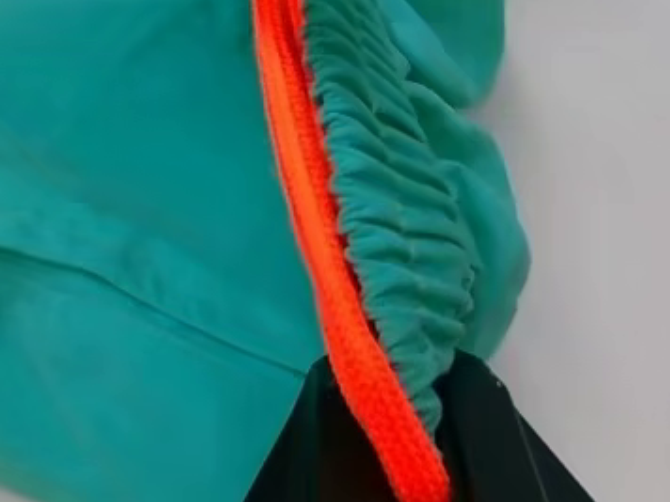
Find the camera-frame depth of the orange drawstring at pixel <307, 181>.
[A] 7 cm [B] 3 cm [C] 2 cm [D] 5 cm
[A] 7 cm
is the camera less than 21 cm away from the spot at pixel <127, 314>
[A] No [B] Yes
[B] Yes
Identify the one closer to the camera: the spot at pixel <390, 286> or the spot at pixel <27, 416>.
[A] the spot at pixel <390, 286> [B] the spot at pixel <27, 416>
[A] the spot at pixel <390, 286>
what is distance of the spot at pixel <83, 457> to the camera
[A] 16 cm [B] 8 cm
[A] 16 cm
